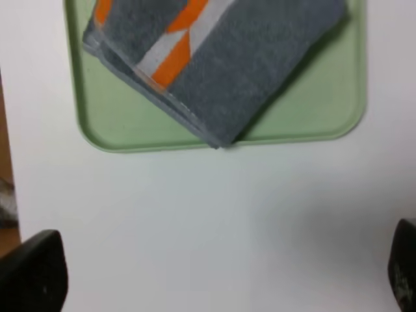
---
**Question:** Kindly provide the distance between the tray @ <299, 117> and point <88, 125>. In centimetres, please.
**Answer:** 19.3 centimeters.

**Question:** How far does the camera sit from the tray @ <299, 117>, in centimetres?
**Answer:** 35.6 centimeters.

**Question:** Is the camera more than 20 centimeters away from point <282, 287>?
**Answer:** Yes.

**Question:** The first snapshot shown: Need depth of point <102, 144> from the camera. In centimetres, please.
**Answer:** 37.0 centimeters.

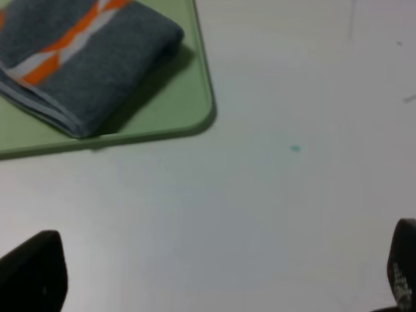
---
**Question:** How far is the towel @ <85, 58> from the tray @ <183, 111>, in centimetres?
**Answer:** 10.9 centimeters.

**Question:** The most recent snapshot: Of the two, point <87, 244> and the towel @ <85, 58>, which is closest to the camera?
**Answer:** Point <87, 244>.

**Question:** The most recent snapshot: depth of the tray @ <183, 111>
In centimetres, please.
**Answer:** 39.1 centimeters.

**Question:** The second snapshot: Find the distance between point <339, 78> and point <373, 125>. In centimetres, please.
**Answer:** 6.3 centimeters.

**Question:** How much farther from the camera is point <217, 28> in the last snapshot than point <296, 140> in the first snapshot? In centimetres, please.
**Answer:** 8.8 centimeters.

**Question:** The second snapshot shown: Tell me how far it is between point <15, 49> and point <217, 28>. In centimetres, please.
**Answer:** 21.2 centimeters.

